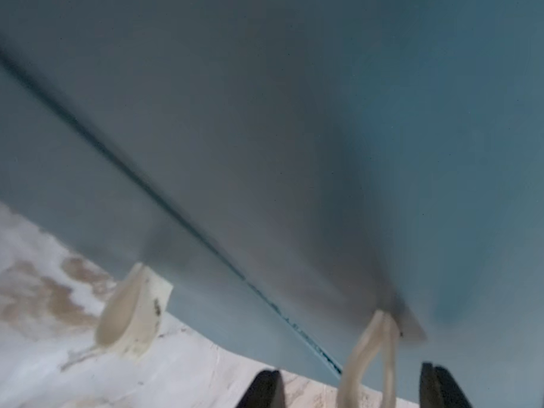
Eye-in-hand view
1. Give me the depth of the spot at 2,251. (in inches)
5.6
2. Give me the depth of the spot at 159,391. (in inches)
7.7
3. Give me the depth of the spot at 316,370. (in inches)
6.5
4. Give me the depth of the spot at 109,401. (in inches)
6.9
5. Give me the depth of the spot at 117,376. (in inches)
7.0
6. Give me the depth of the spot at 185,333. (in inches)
7.9
